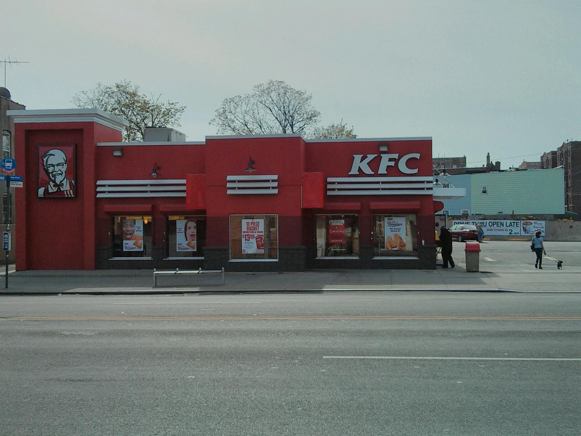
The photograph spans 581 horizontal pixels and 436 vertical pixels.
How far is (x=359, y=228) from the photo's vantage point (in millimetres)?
23516

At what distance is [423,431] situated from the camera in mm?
5379

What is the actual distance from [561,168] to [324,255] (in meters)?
52.6

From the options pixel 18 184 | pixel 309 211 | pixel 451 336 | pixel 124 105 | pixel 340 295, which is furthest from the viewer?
pixel 124 105

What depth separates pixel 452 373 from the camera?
735cm

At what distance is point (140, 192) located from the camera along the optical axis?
951 inches

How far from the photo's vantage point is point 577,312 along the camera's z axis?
12.2m

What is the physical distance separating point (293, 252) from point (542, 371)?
15.4 meters

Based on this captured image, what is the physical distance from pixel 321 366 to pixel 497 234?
45944 mm

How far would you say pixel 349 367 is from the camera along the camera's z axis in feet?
25.2

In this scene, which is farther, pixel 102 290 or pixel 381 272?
pixel 381 272

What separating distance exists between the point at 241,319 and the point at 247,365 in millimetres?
3879

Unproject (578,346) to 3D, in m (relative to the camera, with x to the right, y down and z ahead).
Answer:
(4.54, 2.02, 8.85)

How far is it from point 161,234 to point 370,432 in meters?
19.9

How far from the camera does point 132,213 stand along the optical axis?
24250mm

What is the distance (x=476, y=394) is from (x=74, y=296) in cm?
1383

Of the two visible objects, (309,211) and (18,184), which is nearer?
(18,184)

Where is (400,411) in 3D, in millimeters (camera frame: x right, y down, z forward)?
(1164, 2045, 5945)

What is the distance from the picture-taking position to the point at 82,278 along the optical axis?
21.7 m

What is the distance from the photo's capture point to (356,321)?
36.8 feet

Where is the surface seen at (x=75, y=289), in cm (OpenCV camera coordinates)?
(-703, 233, 1834)

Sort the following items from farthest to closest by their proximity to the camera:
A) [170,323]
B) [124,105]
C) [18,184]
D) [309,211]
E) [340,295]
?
[124,105] > [309,211] > [18,184] > [340,295] > [170,323]
